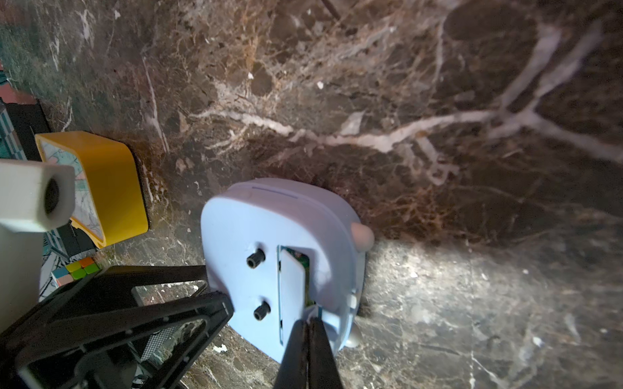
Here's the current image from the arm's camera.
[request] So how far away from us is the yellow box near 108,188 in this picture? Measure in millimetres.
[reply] 214 mm
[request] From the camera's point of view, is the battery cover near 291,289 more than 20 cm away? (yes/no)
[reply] No
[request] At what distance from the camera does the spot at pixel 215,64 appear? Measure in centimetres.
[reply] 14.2 cm
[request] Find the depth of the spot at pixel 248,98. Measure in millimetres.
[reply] 136 mm
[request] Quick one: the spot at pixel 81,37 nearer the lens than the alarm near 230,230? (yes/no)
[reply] No
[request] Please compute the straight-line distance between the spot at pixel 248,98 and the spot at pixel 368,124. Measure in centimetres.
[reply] 7.5 cm
